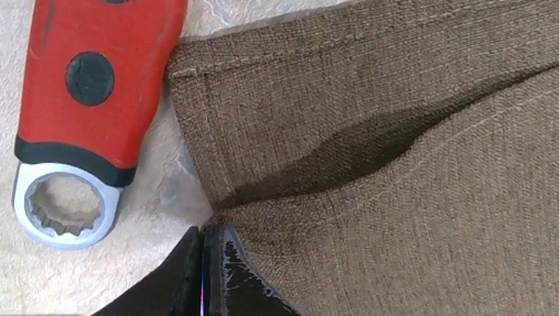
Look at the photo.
the point at x=53, y=46 camera distance: 4.4 inches
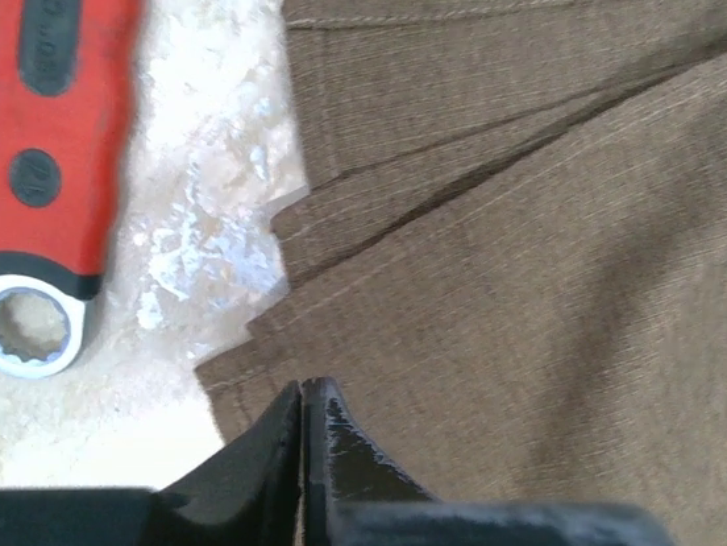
the point at x=154, y=227 camera distance: 6.3 inches
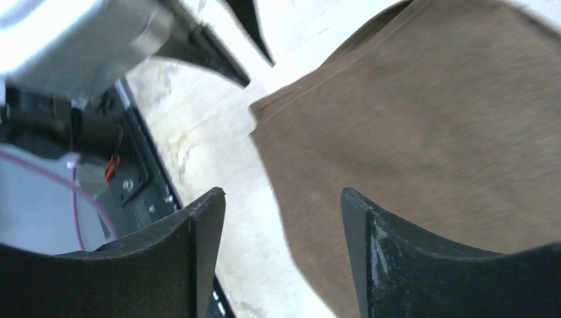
the point at x=422, y=243 camera distance: 3.0 inches
